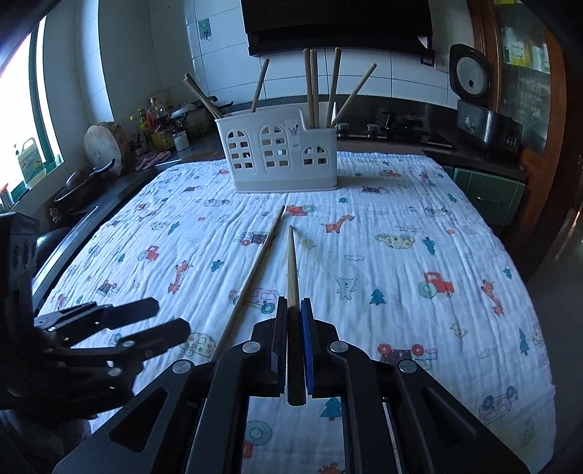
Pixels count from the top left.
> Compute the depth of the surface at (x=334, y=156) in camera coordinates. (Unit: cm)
33.0 cm.
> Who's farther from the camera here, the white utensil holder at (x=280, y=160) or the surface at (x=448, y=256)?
The white utensil holder at (x=280, y=160).
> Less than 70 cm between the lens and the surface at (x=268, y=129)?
Yes.
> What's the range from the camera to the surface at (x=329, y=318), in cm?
19.1 cm.
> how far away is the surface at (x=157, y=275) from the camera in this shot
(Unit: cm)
25.7 cm.
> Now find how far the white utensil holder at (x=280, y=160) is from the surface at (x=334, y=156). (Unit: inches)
3.4 in.
